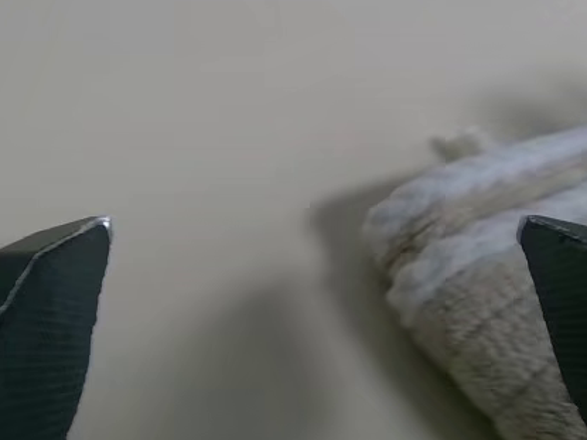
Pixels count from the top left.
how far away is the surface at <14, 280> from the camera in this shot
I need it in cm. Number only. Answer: 6.8
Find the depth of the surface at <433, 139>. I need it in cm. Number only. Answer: 19.2
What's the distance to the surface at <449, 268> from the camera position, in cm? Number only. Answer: 12.3
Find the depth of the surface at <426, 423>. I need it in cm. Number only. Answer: 11.4
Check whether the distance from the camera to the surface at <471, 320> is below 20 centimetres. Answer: Yes
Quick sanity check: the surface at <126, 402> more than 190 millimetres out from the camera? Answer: No
